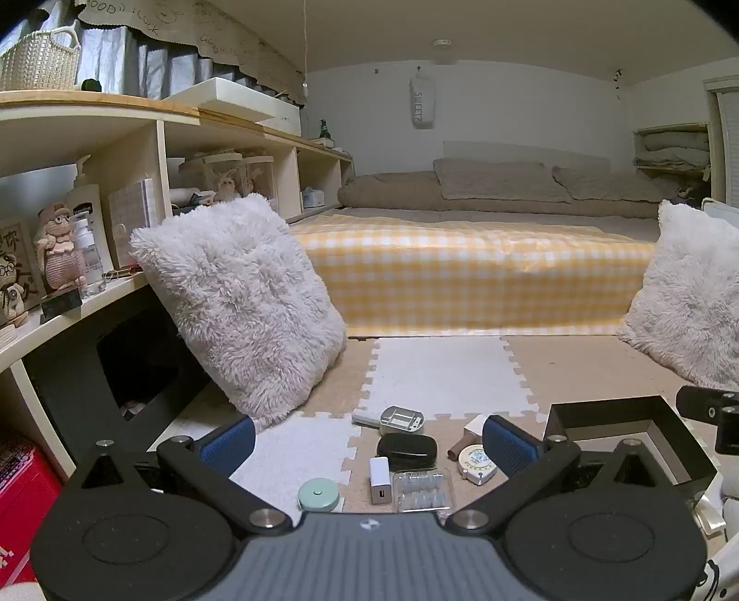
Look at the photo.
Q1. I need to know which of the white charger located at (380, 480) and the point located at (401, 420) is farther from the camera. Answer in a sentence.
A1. The point located at (401, 420) is further.

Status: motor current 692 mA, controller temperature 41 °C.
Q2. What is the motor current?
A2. 692 mA

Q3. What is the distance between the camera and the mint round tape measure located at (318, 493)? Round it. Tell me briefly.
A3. Approximately 38 cm.

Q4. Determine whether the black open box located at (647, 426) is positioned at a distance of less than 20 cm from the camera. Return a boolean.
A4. False

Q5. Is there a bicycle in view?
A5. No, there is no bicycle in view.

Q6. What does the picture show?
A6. A robot gripper faces a bedroom floor with small items, an open black box and fluffy cushions, with a bed and shelves behind.

